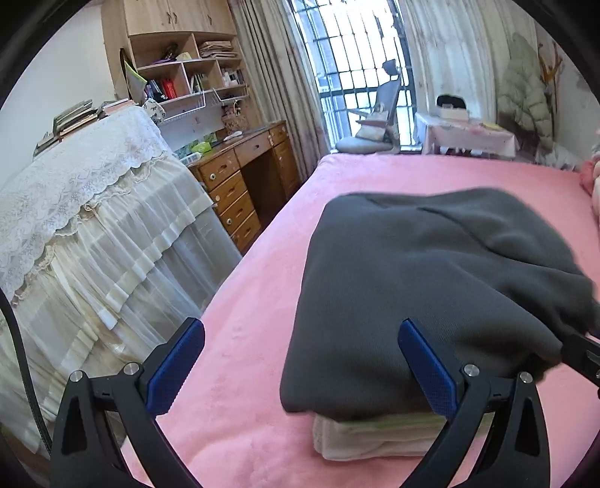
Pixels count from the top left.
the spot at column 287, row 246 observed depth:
0.58 m
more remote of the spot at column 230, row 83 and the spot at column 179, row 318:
the spot at column 230, row 83
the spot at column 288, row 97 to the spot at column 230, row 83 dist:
0.54 m
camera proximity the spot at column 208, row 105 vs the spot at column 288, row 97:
the spot at column 208, row 105
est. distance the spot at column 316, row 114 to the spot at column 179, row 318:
1.91 m
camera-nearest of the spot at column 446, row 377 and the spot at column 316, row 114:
the spot at column 446, row 377
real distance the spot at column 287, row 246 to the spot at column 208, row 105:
1.58 m
